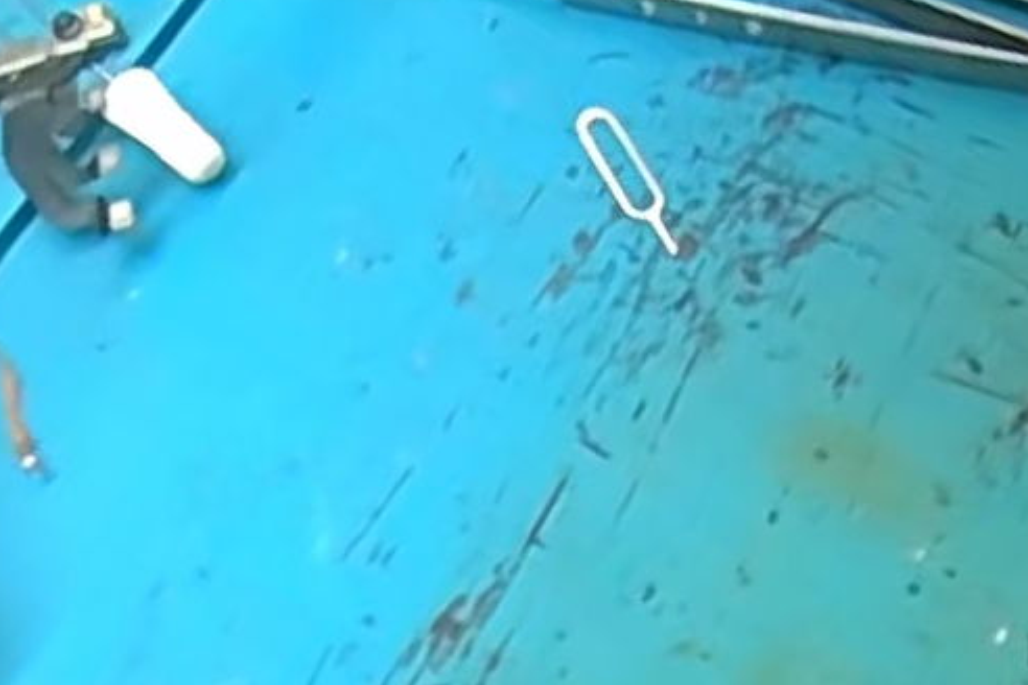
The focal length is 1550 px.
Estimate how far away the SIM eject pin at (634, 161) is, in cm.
27.4
